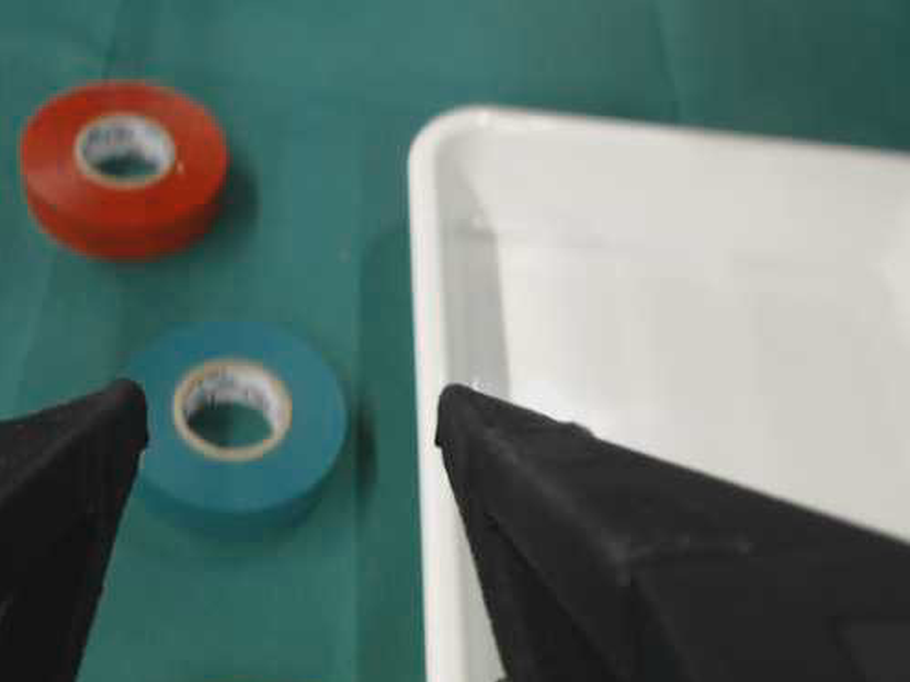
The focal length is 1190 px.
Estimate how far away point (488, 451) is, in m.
0.126
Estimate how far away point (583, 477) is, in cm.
11.0
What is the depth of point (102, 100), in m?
0.443
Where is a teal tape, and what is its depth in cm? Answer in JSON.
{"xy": [250, 364], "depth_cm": 38.3}
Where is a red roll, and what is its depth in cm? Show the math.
Location: (124, 159)
Edge pixels: (21, 170), (225, 170)
Size in pixels = 225 - 21 = 204 px
Physical size ≈ 7.2 cm
Distance = focal length * physical size / size in pixels = 1190 * 7.2 / 204 = 42.0 cm
